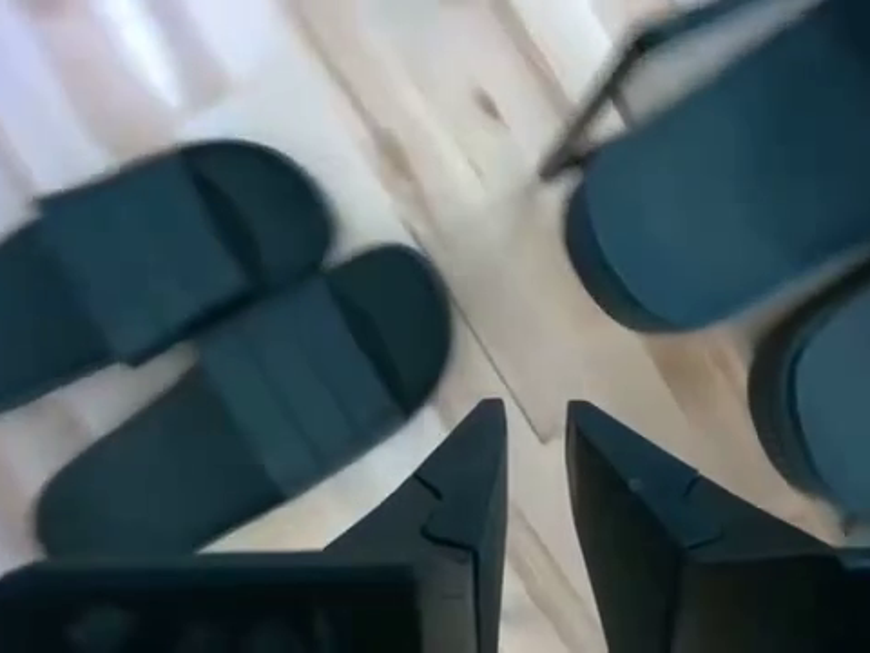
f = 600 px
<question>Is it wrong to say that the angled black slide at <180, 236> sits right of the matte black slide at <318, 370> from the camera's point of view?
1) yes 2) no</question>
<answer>1) yes</answer>
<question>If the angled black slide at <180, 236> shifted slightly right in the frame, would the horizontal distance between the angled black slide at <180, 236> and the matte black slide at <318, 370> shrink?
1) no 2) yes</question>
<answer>2) yes</answer>
